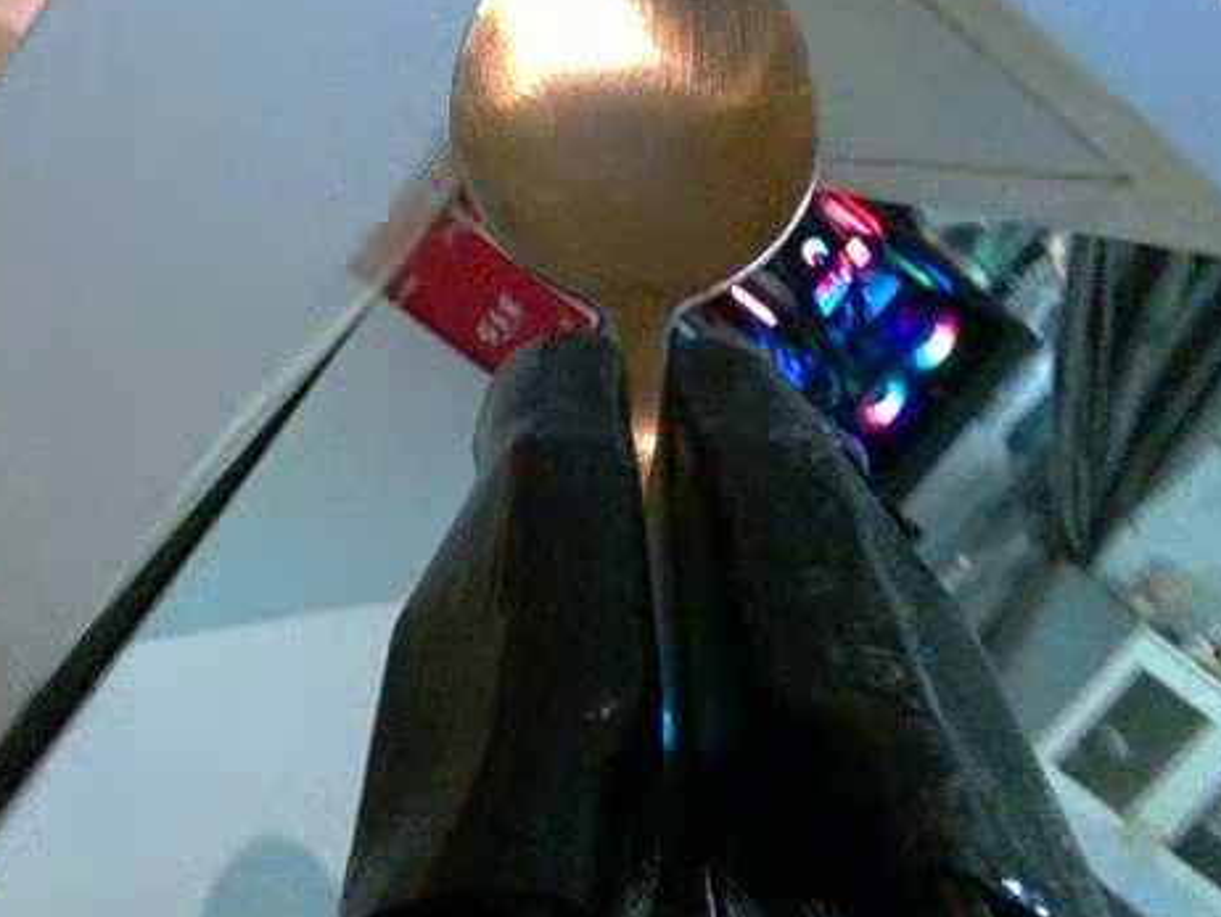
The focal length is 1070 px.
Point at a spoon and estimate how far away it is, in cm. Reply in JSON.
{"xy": [630, 122], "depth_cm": 11.4}
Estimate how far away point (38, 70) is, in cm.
24.8
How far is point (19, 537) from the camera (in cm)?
26.8
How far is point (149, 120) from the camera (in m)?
0.250
